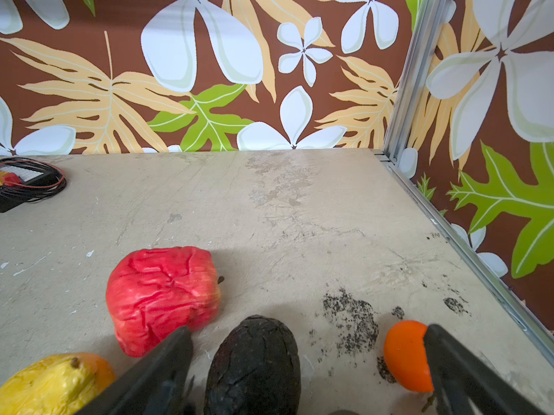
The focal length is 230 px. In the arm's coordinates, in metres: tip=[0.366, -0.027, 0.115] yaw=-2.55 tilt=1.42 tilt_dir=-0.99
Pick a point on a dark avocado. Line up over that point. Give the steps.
Dark avocado: pixel (253, 367)
Going straight down, the gripper lands at: (300, 399)
Error right in the picture: about -0.028 m
Error up in the picture: about 0.009 m
Picture right, in the arm's axes = (cos(yaw), sin(yaw)) = (cos(-2.55), sin(-2.55)) = (-0.830, -0.558)
Picture up, in the arm's axes = (-sin(yaw), cos(yaw)) = (0.558, -0.830)
Move = error right * picture right + error up * picture up = -0.028 * (-0.830, -0.558) + 0.009 * (0.558, -0.830) = (0.028, 0.008) m
New position = tip + move = (0.366, -0.027) + (0.028, 0.008) = (0.394, -0.019) m
Length of the move = sqrt(0.028^2 + 0.008^2) = 0.029 m
Already lined up (within 0.02 m)? 0.029 >= 0.02, so no
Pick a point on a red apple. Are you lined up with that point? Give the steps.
Red apple: pixel (163, 294)
Going straight down, the gripper lands at: (300, 399)
Error right in the picture: about -0.092 m
Error up in the picture: about 0.044 m
Picture right, in the arm's axes = (cos(yaw), sin(yaw)) = (cos(-2.55), sin(-2.55)) = (-0.830, -0.558)
Picture up, in the arm's axes = (-sin(yaw), cos(yaw)) = (0.558, -0.830)
Move = error right * picture right + error up * picture up = -0.092 * (-0.830, -0.558) + 0.044 * (0.558, -0.830) = (0.101, 0.015) m
New position = tip + move = (0.366, -0.027) + (0.101, 0.015) = (0.467, -0.012) m
Length of the move = sqrt(0.101^2 + 0.015^2) = 0.102 m
Lined up (within 0.02 m)? 0.102 >= 0.02, so no
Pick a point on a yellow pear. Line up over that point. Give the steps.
Yellow pear: pixel (46, 384)
Going straight down, the gripper lands at: (300, 399)
Error right in the picture: about -0.130 m
Error up in the picture: about -0.002 m
Picture right, in the arm's axes = (cos(yaw), sin(yaw)) = (cos(-2.55), sin(-2.55)) = (-0.830, -0.558)
Picture up, in the arm's axes = (-sin(yaw), cos(yaw)) = (0.558, -0.830)
Move = error right * picture right + error up * picture up = -0.130 * (-0.830, -0.558) + (-0.002) * (0.558, -0.830) = (0.107, 0.074) m
New position = tip + move = (0.366, -0.027) + (0.107, 0.074) = (0.473, 0.047) m
Length of the move = sqrt(0.107^2 + 0.074^2) = 0.130 m
Already lined up (within 0.02 m)? 0.130 >= 0.02, so no
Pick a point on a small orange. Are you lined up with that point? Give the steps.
Small orange: pixel (406, 355)
Going straight down, the gripper lands at: (300, 399)
Error right in the picture: about 0.074 m
Error up in the picture: about 0.029 m
Picture right, in the arm's axes = (cos(yaw), sin(yaw)) = (cos(-2.55), sin(-2.55)) = (-0.830, -0.558)
Picture up, in the arm's axes = (-sin(yaw), cos(yaw)) = (0.558, -0.830)
Move = error right * picture right + error up * picture up = 0.074 * (-0.830, -0.558) + 0.029 * (0.558, -0.830) = (-0.045, -0.065) m
New position = tip + move = (0.366, -0.027) + (-0.045, -0.065) = (0.321, -0.092) m
Length of the move = sqrt((-0.045)^2 + (-0.065)^2) = 0.079 m
Lined up (within 0.02 m)? 0.079 >= 0.02, so no
